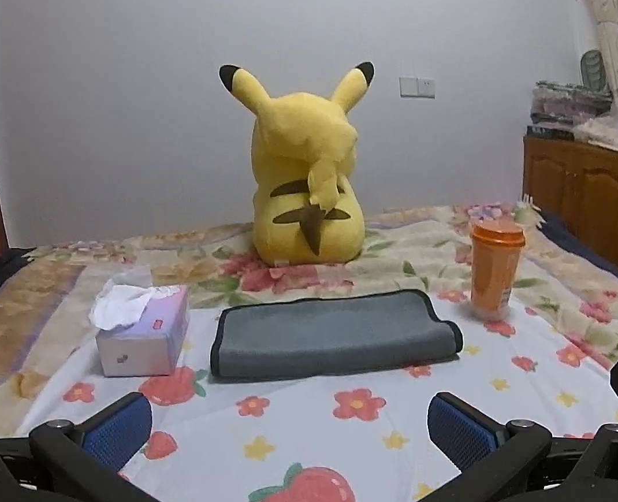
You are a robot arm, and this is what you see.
[INFO] the point at (221, 109) camera range: 1.74 m
[INFO] depth at the plain wall at (172, 41): 1.61 m
[INFO] upright orange cup visible: Yes
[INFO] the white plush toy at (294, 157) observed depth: Can't see any white plush toy
[INFO] white cloth visible: Yes
[INFO] closer to viewer the point at (23, 302) vs the point at (27, 140): The point at (23, 302)
